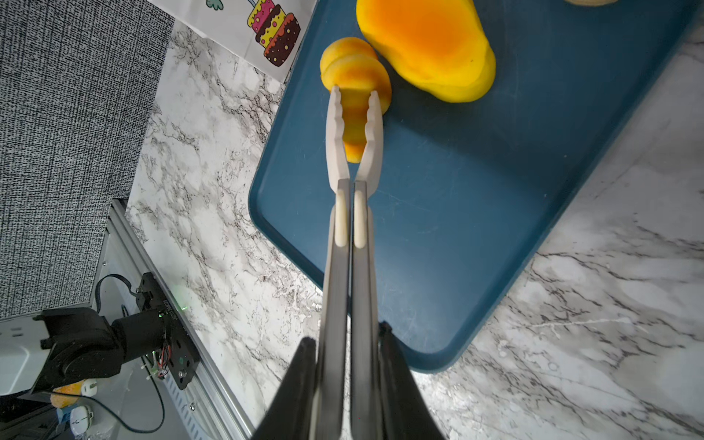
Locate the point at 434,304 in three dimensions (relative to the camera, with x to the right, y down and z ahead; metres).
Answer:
(0.076, 0.071, 0.206)

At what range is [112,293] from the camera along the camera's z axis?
21.73 inches

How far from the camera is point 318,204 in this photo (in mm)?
267

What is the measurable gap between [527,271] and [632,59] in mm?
136

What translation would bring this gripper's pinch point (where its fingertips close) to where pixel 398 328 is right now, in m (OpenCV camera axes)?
(0.049, 0.045, 0.126)

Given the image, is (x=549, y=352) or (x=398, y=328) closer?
(x=549, y=352)

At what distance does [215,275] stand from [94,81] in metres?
0.423

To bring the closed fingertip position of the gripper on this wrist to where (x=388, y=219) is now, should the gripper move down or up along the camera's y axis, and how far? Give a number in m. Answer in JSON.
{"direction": "up", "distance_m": 0.046}

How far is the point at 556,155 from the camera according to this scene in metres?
0.167

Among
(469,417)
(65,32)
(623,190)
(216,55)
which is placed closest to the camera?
(623,190)

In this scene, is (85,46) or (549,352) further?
(85,46)

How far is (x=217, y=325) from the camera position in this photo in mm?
363

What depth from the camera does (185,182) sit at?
1.344ft

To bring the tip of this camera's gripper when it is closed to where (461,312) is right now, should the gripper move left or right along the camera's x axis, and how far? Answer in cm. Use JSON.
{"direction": "right", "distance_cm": 9.4}

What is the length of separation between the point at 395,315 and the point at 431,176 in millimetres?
119

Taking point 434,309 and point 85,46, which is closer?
point 434,309

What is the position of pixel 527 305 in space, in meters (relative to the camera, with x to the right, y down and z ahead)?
(0.133, 0.062, 0.177)

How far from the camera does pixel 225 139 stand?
357 millimetres

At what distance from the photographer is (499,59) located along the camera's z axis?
18.3 cm

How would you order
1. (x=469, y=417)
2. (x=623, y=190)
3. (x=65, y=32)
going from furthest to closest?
1. (x=65, y=32)
2. (x=469, y=417)
3. (x=623, y=190)

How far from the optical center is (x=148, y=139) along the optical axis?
480 mm

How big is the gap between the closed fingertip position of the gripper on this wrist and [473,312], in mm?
141

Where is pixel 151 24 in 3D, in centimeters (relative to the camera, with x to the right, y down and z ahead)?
(-36.7, -33.9, 47.1)

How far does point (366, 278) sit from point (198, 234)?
383 mm

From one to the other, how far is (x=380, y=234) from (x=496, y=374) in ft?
0.437

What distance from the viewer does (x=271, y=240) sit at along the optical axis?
28.8 cm

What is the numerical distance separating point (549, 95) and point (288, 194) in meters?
0.244
